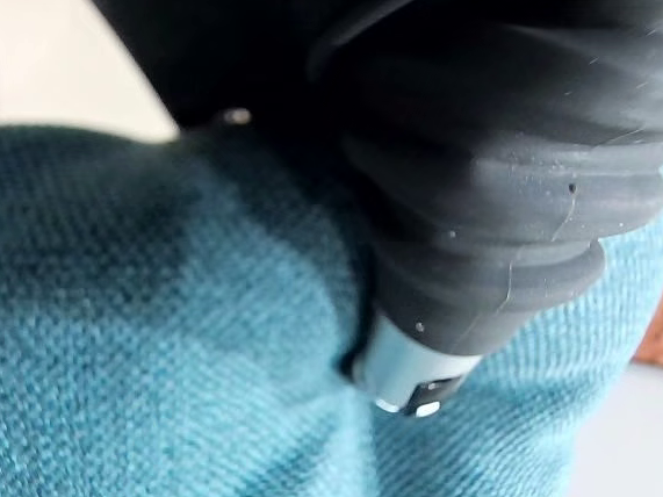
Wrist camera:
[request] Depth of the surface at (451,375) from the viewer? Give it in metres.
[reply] Around 0.071 m.
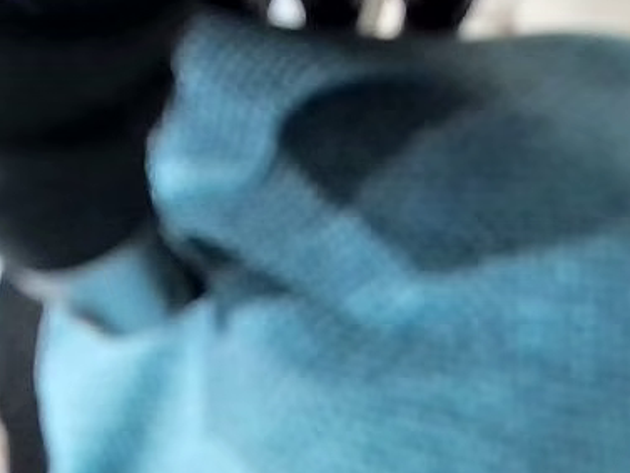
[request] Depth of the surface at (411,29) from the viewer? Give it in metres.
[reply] Around 0.088 m.
